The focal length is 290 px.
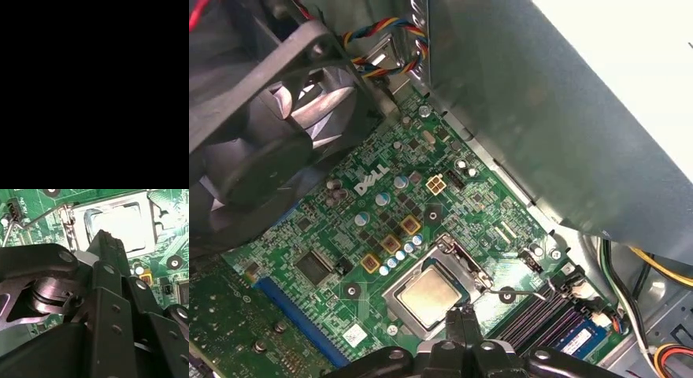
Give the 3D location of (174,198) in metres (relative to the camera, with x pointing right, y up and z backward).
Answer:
(0.055, 0.058, -0.198)

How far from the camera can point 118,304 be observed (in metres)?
0.097

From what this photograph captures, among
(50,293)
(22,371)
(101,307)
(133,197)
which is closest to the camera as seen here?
(22,371)

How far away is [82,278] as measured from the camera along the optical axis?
0.117m

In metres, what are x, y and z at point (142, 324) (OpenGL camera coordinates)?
(0.017, -0.014, -0.104)

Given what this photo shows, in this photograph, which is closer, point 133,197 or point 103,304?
point 103,304

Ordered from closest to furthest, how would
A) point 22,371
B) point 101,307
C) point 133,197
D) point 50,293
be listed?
1. point 22,371
2. point 101,307
3. point 50,293
4. point 133,197

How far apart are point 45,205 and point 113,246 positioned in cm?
7.2

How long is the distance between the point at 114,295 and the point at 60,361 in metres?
0.035

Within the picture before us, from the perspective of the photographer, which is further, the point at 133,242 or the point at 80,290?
the point at 133,242

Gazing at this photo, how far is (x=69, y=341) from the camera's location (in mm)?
82

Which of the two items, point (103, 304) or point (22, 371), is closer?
point (22, 371)

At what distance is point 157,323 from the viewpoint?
3.92 inches

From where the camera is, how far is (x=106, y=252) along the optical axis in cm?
14.4

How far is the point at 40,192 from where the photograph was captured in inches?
7.63

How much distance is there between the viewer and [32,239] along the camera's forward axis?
0.693 feet

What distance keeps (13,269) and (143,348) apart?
0.049 meters

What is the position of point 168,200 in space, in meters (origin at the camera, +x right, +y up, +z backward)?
(0.051, 0.057, -0.198)

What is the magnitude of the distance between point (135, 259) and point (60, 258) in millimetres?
118

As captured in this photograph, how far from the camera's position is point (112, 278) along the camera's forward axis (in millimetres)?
117

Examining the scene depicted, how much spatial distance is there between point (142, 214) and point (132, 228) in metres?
0.012

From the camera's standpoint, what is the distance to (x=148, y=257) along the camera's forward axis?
221 mm
